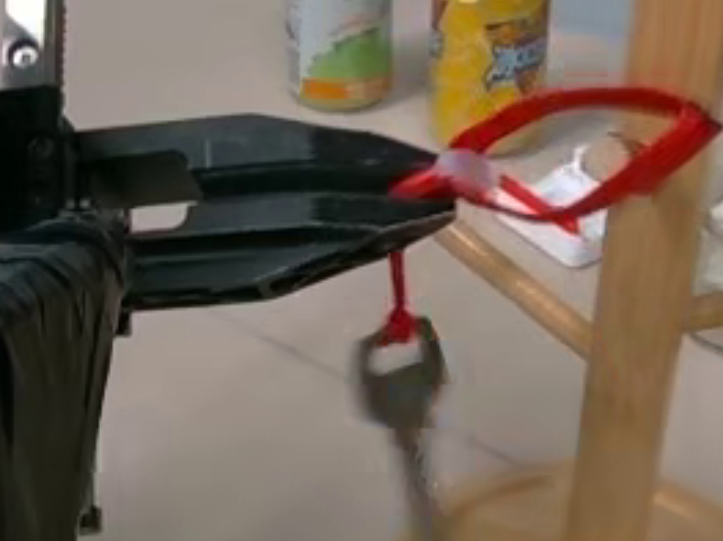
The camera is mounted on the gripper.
Comparing the wooden stand at (630, 358) and pixel (281, 243), the smaller distance from the camera belongs to pixel (281, 243).
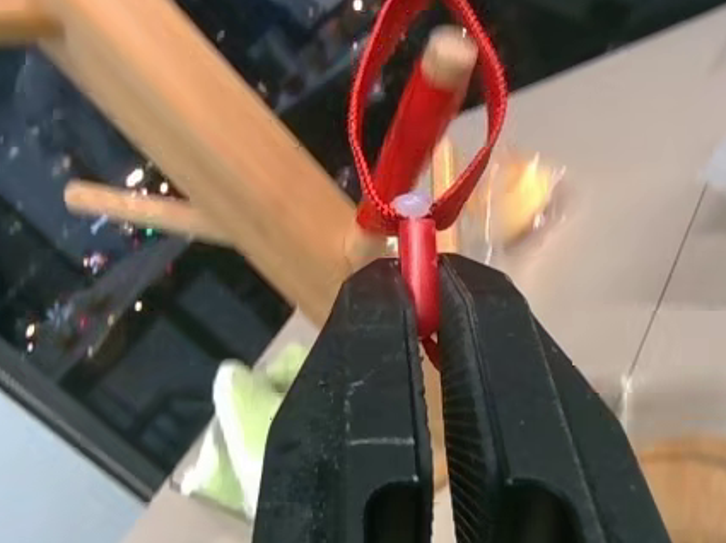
Comparing pixel (363, 315) and pixel (217, 161), the smaller distance from the camera belongs to pixel (363, 315).
